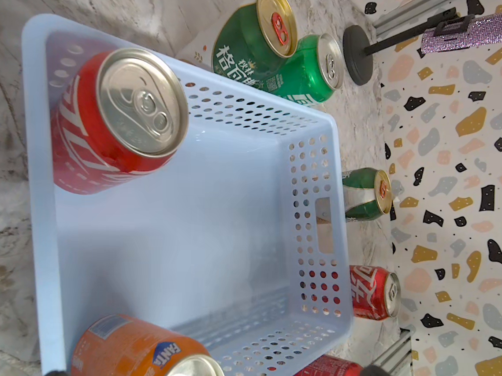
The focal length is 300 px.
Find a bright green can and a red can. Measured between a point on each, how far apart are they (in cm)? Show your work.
Bright green can: at (305, 82), depth: about 30.1 cm
Red can: at (376, 285), depth: about 37.0 cm
Gap in the image plane: about 23.6 cm
Depth gap = 37.0 - 30.1 = 6.9 cm
Total distance = sqrt(gap in the image plane^2 + depth gap^2) = sqrt(23.6^2 + 6.9^2) = 24.6 cm
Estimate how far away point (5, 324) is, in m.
0.205
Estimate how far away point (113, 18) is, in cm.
27.3
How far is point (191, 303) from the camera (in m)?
0.306
